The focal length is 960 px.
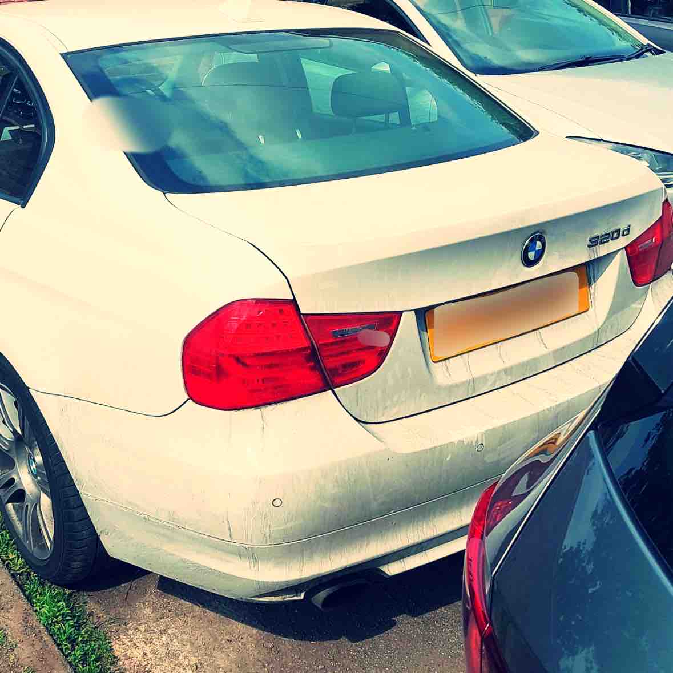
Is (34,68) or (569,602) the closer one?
(569,602)

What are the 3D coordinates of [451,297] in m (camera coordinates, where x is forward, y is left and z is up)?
(2.31, -0.28, 0.09)

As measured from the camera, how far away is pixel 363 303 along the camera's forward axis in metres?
2.20

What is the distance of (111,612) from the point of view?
284cm

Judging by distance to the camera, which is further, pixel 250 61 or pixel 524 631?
pixel 250 61

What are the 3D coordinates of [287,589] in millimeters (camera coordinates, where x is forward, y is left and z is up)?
(2344, 120, -618)

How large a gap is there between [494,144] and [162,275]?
1.24 metres

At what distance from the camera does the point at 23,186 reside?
9.07ft

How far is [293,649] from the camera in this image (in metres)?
2.68

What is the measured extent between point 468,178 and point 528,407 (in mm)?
652

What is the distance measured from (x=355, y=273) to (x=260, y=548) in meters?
0.67

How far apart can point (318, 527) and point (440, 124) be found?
1424 mm

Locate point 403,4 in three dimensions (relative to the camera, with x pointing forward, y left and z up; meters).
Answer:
(5.62, -0.39, 1.94)

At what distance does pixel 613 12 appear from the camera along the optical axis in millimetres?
8789

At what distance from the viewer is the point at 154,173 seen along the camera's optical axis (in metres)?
2.51

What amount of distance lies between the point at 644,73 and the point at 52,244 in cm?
412

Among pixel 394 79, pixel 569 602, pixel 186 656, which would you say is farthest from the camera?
pixel 394 79

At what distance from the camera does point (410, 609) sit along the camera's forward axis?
111 inches

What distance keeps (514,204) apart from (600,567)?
4.30 feet

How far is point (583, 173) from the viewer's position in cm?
274

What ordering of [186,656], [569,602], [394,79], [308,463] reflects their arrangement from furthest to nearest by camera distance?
[394,79] → [186,656] → [308,463] → [569,602]

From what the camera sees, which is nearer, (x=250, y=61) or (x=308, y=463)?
(x=308, y=463)

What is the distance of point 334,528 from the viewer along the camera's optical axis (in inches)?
88.8
